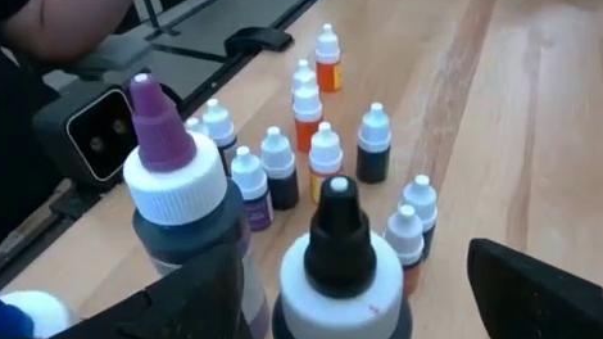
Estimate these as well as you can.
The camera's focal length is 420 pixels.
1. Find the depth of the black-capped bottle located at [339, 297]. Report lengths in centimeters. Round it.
9 centimeters.
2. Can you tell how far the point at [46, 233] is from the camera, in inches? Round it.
9 inches.
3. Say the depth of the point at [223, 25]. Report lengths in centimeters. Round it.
252 centimeters.
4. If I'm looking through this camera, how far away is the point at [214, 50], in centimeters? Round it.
226 centimeters.
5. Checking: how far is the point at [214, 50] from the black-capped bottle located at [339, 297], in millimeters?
2322 millimeters.
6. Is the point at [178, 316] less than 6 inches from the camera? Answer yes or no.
Yes.
